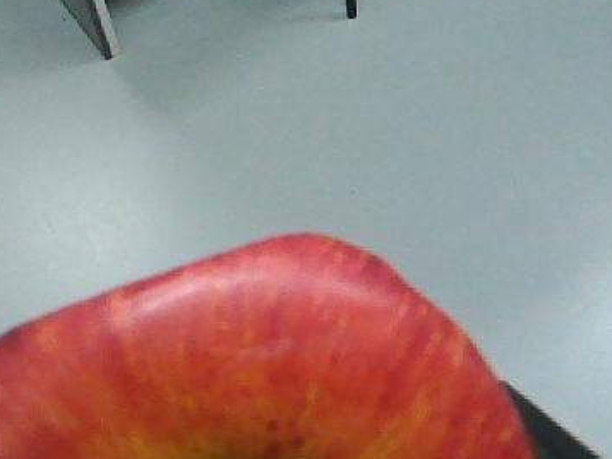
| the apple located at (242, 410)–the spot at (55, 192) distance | 1.45 metres |
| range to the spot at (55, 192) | 1.47 metres |
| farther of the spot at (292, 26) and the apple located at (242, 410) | the spot at (292, 26) |
